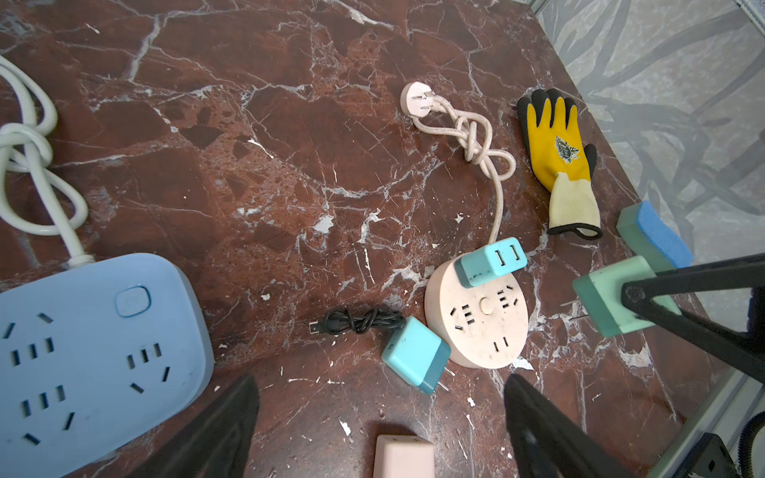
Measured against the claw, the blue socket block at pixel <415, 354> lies right.
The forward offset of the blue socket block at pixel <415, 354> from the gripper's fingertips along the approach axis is 91 mm.
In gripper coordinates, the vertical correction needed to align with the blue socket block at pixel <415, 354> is 88 mm down.
